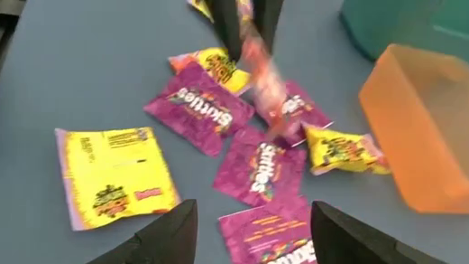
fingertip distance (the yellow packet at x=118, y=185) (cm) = 14
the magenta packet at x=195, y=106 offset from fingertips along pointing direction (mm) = 178
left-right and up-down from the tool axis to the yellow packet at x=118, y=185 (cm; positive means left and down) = [+9, +4]
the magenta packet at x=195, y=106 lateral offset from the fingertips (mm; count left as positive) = +43
